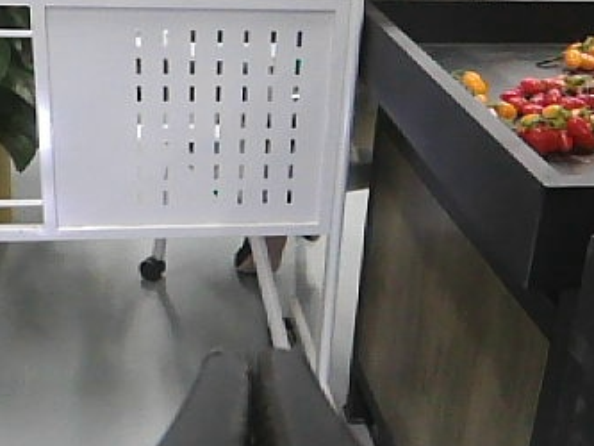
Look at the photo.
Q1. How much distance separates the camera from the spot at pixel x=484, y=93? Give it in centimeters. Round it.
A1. about 112 centimeters

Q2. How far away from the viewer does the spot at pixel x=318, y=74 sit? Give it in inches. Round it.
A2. about 52 inches

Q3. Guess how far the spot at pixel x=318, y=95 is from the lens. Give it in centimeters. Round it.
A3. about 134 centimeters

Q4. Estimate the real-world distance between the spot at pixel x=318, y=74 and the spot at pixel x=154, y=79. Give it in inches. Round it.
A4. about 10 inches

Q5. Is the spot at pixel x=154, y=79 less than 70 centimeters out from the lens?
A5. no

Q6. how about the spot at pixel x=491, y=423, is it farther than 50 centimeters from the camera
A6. yes

